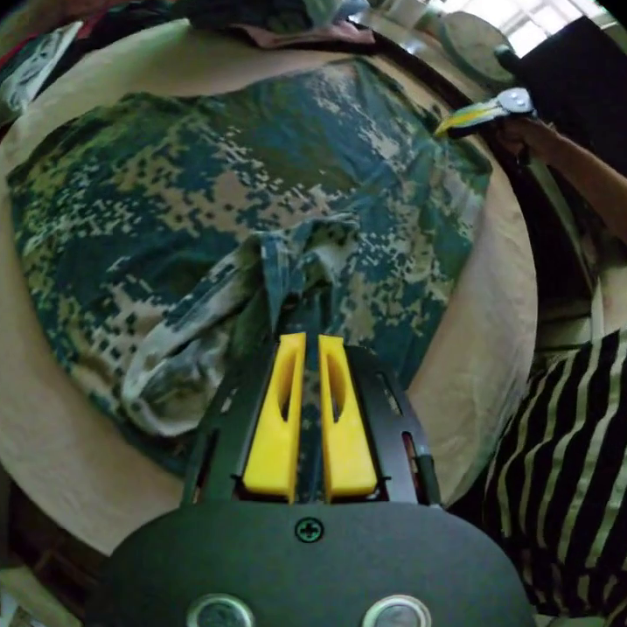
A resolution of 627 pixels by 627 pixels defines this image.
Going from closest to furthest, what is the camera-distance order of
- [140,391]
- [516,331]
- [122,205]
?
[140,391] → [122,205] → [516,331]

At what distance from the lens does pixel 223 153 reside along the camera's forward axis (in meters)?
0.242

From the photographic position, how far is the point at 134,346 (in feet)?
0.579

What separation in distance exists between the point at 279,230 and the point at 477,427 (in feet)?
1.250

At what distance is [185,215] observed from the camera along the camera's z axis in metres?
0.216

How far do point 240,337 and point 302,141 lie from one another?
26.0 centimetres

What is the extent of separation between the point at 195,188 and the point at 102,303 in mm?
147

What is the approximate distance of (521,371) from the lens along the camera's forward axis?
0.359 metres

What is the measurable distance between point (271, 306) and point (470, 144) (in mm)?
606

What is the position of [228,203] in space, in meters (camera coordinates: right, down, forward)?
(-0.086, -0.115, 0.233)

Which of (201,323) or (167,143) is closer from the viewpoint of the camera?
(201,323)

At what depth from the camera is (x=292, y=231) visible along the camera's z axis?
0.234 metres

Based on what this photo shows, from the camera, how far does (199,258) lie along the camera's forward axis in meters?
0.212

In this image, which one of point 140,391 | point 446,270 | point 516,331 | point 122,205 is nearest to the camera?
point 140,391

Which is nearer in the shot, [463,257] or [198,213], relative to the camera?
[198,213]

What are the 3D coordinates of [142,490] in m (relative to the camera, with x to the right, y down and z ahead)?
(-0.162, 0.160, 0.155)

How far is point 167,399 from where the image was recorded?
173 mm

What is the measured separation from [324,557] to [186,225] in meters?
0.259

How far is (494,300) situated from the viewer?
1.149 ft

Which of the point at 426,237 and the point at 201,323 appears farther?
the point at 426,237

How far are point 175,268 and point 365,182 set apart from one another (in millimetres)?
247

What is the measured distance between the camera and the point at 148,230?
201 mm

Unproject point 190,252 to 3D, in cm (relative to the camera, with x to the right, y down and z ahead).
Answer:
(-11.4, -5.9, 21.0)
